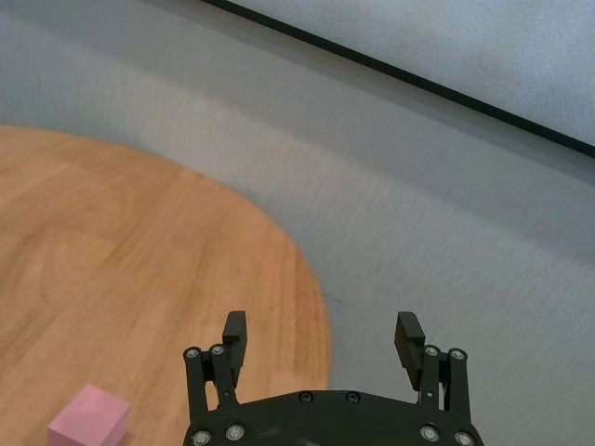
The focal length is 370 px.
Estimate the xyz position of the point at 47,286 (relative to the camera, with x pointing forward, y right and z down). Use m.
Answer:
(0.308, -0.212, 0.052)

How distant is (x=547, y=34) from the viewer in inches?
15.52

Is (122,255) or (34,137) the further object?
(34,137)

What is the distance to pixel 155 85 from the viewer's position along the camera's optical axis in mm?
558

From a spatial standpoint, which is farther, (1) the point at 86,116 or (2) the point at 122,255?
(1) the point at 86,116

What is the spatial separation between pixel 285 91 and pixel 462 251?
34.5 cm

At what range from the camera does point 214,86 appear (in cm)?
53.6

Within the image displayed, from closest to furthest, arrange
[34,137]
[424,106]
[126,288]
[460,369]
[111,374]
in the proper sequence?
1. [460,369]
2. [111,374]
3. [126,288]
4. [424,106]
5. [34,137]

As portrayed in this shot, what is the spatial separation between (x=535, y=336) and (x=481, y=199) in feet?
0.806

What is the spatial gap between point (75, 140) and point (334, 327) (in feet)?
1.692

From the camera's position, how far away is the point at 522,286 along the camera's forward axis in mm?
536

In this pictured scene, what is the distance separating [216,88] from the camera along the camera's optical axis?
21.15 inches

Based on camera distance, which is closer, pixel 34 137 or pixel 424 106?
pixel 424 106

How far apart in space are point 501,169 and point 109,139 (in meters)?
0.608

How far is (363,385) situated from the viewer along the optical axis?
0.686m

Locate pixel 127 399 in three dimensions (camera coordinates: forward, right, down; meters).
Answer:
(0.251, -0.117, 0.121)

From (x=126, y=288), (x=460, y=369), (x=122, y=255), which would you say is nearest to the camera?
(x=460, y=369)

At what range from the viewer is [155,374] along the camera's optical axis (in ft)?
0.897

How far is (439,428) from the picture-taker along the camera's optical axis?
0.096 meters

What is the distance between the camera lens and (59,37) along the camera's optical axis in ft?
1.863

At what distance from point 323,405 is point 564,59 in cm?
47.3

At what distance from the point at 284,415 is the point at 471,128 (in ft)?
1.539

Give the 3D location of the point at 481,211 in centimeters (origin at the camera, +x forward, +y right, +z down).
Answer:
(50.8, 25.6, -1.9)
